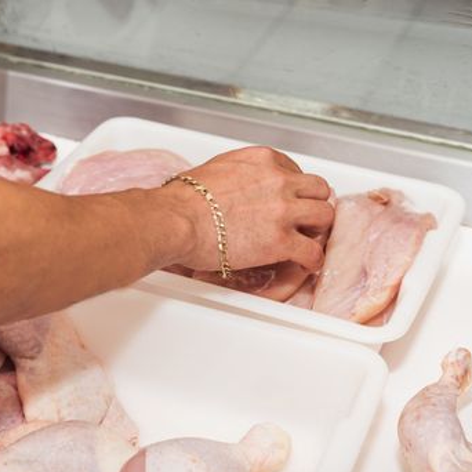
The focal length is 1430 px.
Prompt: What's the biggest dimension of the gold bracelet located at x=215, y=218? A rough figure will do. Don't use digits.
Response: Three inches

